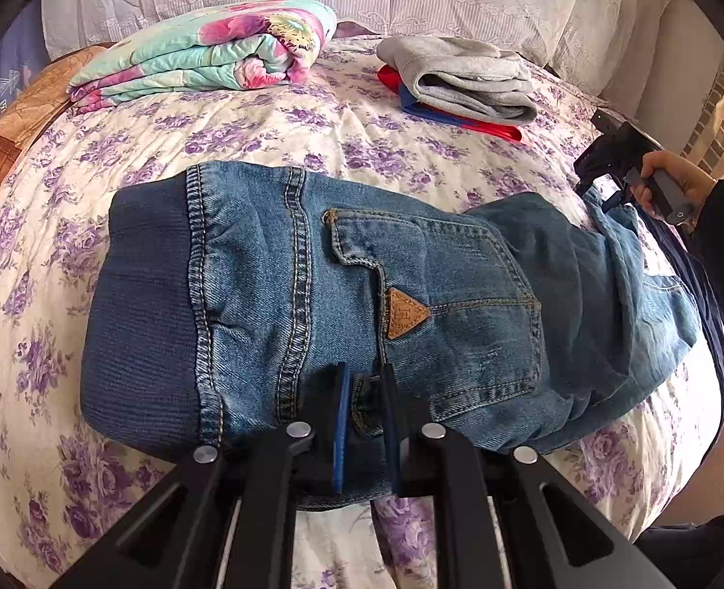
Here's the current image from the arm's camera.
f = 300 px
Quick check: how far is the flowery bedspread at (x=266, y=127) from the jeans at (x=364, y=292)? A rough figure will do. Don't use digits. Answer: twenty-one centimetres
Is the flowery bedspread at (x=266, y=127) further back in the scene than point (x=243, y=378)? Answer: yes
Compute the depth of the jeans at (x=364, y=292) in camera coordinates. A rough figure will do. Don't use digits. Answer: thirteen centimetres
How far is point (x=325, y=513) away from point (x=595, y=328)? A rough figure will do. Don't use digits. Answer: twenty-one centimetres
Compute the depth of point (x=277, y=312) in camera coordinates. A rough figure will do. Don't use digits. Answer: eleven centimetres
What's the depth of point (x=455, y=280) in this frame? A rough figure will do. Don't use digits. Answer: fifteen centimetres
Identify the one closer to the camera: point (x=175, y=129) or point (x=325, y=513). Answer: point (x=325, y=513)
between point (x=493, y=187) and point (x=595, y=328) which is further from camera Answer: point (x=493, y=187)
